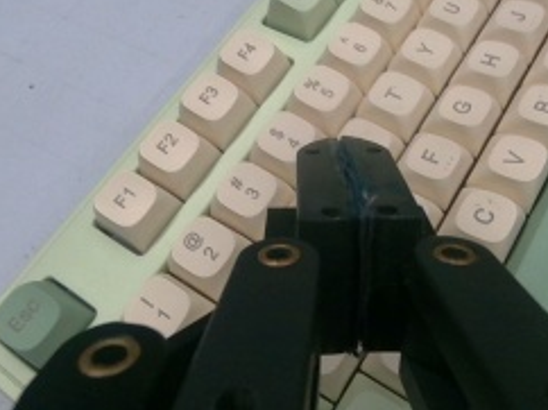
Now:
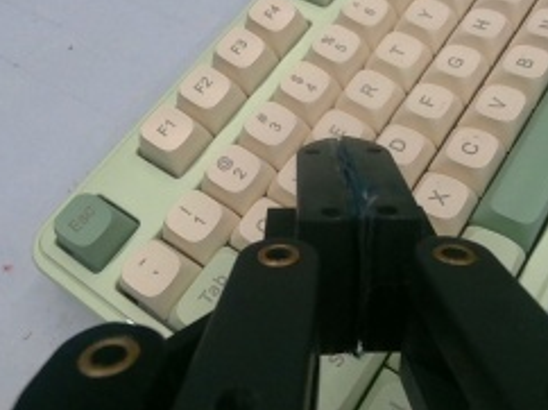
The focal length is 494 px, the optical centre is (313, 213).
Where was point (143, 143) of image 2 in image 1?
[99, 216]
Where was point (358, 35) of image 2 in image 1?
[347, 76]
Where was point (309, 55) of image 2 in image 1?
[290, 103]
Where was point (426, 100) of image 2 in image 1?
[429, 156]
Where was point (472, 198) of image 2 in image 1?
hidden
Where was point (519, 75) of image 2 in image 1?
[538, 123]
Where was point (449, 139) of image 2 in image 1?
[458, 202]
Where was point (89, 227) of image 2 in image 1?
[33, 325]
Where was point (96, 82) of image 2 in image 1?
[58, 127]
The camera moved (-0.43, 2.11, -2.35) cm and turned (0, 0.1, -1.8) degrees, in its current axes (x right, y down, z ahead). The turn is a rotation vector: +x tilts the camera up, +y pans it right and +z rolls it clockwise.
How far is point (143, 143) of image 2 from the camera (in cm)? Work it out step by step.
Match in image 1: (99, 216)
Lens distortion: small
With the camera's turn undone = (99, 216) rotated by (0, -0.1, 1.8) degrees = (98, 209)
Parallax in y = 209 - 143 = 66 px
Pixels from centre = 209 - 213 = -4 px
Depth = (focal length * move down - pixels from centre * move ahead) / parallax = (494 * 2.11 - (-4) * (-2.35)) / 66 = (1042.34 - 9.4) / 66 = 1032.94 / 66 = 15.7 cm
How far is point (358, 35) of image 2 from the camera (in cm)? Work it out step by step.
Match in image 1: (347, 76)
Lens distortion: small
With the camera's turn undone = (347, 76) rotated by (0, -0.1, 1.8) degrees = (350, 77)
Parallax in y = 77 - 35 = 42 px
Pixels from centre = 77 - 213 = -136 px
Depth = (focal length * move down - pixels from centre * move ahead) / parallax = (494 * 2.11 - (-136) * (-2.35)) / 42 = (1042.34 - 319.6) / 42 = 722.74 / 42 = 17.2 cm
